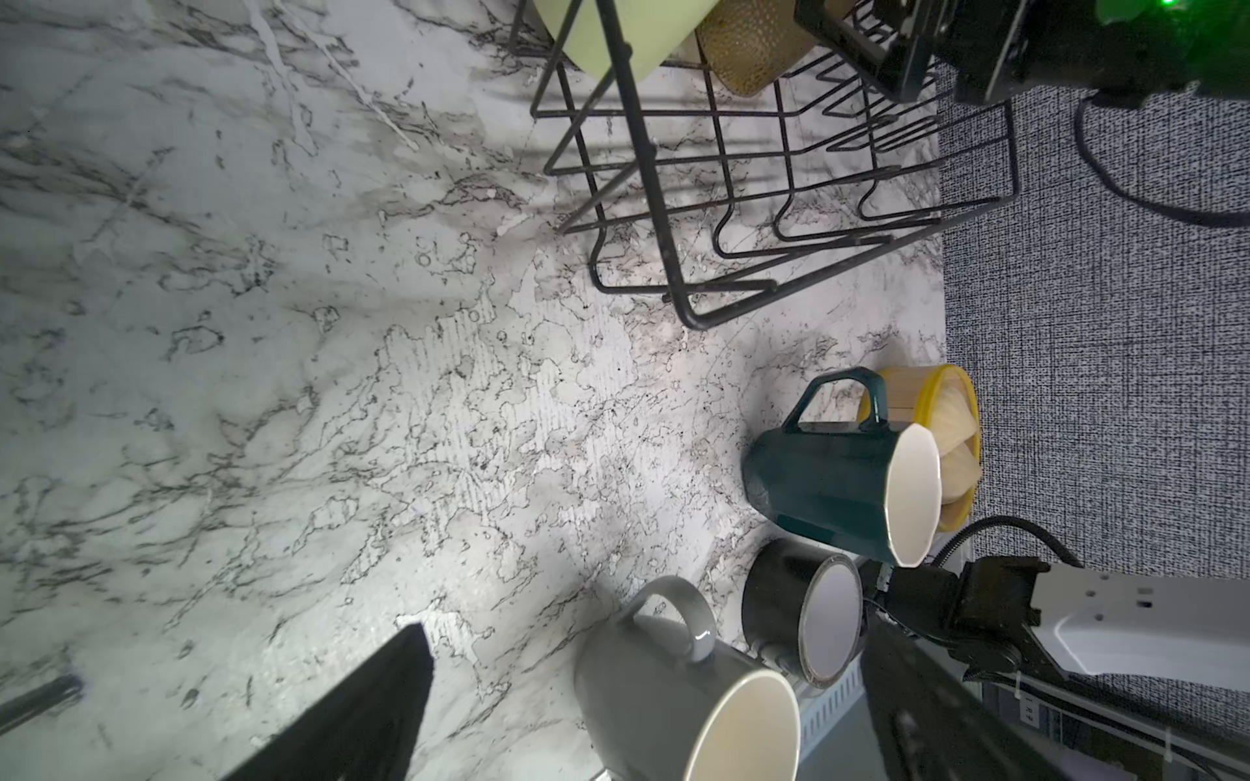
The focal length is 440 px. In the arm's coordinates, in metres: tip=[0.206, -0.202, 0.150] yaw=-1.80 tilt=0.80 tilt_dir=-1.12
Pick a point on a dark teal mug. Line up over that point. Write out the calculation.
Dark teal mug: at (844, 483)
Going straight down, the gripper lands at: (446, 516)
Offset right in the image ≈ 0.203 m
Offset up in the image ≈ 0.004 m
Image right, in the arm's axes = (cos(yaw), sin(yaw)) = (cos(-1.80), sin(-1.80)) = (-0.227, -0.974)
Image up, in the arm's axes = (-sin(yaw), cos(yaw)) = (0.974, -0.227)
Move = offset right × image right + offset up × image up = 0.203 × (-0.227, -0.974) + 0.004 × (0.974, -0.227) = (-0.042, -0.199) m
New position = tip + move = (0.206, -0.202) + (-0.042, -0.199) = (0.164, -0.401) m
Distance to move = √((-0.042)² + (-0.199)²) = 0.203 m
Lined up already (within 0.02 m)? 0.203 ≥ 0.02, so no
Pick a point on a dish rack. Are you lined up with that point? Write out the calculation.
Dish rack: at (757, 172)
Going straight down, the gripper lands at: (446, 516)
Offset right in the image ≈ 0.231 m
Offset up in the image ≈ 0.221 m
Image right, in the arm's axes = (cos(yaw), sin(yaw)) = (cos(-1.80), sin(-1.80)) = (-0.227, -0.974)
Image up, in the arm's axes = (-sin(yaw), cos(yaw)) = (0.974, -0.227)
Move = offset right × image right + offset up × image up = 0.231 × (-0.227, -0.974) + 0.221 × (0.974, -0.227) = (0.163, -0.275) m
New position = tip + move = (0.206, -0.202) + (0.163, -0.275) = (0.369, -0.477) m
Distance to move = √(0.163² + (-0.275)²) = 0.320 m
Lined up (within 0.02 m)? 0.320 ≥ 0.02, so no
